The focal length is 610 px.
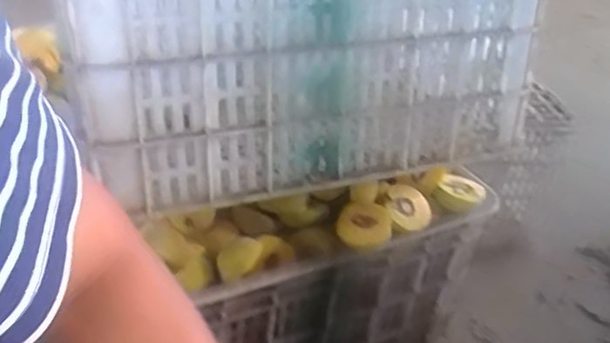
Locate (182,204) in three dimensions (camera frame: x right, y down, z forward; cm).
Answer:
(-12.1, 3.2, 60.5)

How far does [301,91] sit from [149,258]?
28.9cm

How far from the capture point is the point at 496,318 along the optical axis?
3.281 ft

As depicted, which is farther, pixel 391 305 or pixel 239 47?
pixel 391 305

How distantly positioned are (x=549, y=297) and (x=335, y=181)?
0.592 meters

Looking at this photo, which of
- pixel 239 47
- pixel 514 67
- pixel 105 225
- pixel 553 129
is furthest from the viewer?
pixel 553 129

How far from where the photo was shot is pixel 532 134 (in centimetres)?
106.3

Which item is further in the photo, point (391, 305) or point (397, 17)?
point (391, 305)

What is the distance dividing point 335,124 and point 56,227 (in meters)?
0.387

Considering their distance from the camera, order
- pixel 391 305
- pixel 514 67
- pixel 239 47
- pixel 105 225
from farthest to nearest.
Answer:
pixel 391 305
pixel 514 67
pixel 239 47
pixel 105 225

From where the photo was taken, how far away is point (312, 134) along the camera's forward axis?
597mm

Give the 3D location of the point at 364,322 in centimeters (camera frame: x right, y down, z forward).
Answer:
(7.8, 19.7, 79.7)

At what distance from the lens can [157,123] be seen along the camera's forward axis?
558 millimetres

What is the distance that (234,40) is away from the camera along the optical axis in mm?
555

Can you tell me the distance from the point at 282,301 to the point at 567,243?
76.2 cm

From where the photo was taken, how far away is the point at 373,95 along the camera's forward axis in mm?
640

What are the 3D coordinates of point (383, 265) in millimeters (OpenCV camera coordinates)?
(98, 116, 757)

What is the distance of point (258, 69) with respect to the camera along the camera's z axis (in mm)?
577

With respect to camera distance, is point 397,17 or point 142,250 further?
point 397,17

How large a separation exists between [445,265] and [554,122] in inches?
14.85

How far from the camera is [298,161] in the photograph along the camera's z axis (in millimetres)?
631

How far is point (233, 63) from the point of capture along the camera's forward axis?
0.564 m

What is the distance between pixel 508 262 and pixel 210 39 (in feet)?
2.479
